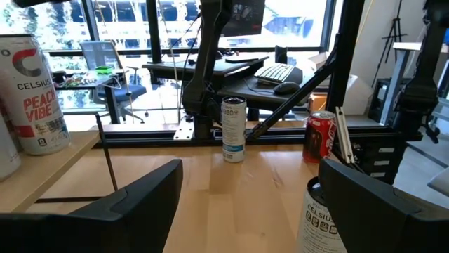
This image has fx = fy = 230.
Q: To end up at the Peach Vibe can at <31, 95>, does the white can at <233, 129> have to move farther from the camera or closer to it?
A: Closer
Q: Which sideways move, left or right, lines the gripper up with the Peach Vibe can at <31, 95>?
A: Left
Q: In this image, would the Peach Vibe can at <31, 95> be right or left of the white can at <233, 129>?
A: Left
